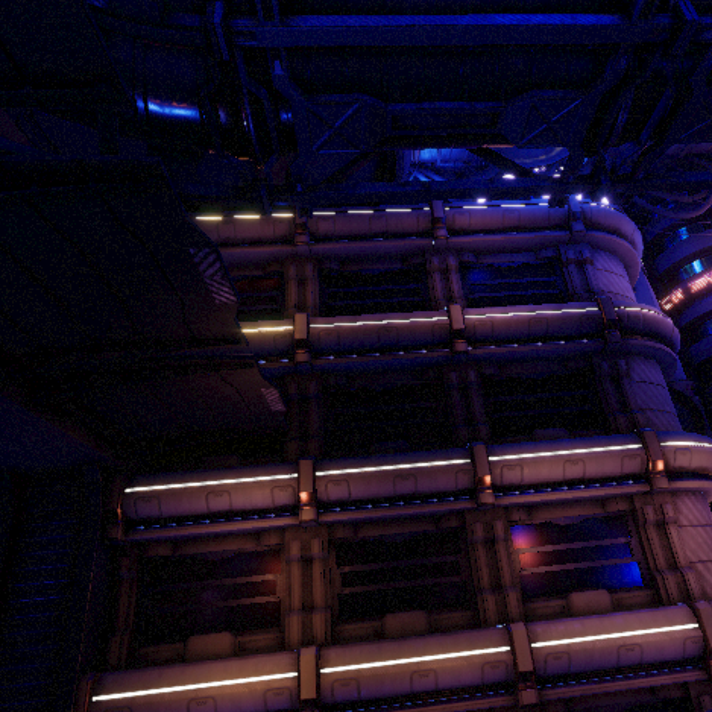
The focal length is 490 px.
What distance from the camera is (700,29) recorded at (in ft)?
17.4

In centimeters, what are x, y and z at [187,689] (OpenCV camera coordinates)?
(-377, 760, 1087)

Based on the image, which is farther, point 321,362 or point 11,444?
point 321,362

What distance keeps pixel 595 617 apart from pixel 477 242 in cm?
1239

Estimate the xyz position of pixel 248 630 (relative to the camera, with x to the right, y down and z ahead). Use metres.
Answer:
(-2.75, 7.17, 12.43)

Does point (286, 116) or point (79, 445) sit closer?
point (286, 116)

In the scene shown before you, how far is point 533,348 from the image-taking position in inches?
594

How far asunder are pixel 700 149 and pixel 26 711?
41.7m

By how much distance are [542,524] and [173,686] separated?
10207mm

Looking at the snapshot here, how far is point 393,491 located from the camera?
42.6ft

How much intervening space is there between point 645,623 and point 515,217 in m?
13.3

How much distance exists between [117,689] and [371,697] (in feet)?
18.7

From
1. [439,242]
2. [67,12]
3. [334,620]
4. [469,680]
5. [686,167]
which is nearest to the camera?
[67,12]

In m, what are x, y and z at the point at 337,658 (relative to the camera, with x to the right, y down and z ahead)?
(-0.40, 7.15, 11.03)

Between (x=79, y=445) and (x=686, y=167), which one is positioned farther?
(x=686, y=167)

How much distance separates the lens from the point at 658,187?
7.24 metres

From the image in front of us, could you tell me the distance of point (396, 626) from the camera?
39.3 feet

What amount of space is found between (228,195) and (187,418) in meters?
6.88

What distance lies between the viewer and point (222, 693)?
10780mm

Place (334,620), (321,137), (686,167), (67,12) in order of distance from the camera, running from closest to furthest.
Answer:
(67,12) < (321,137) < (334,620) < (686,167)

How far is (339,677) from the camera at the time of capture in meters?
10.8

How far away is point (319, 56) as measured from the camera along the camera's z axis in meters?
6.55

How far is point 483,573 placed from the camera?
12.4 metres
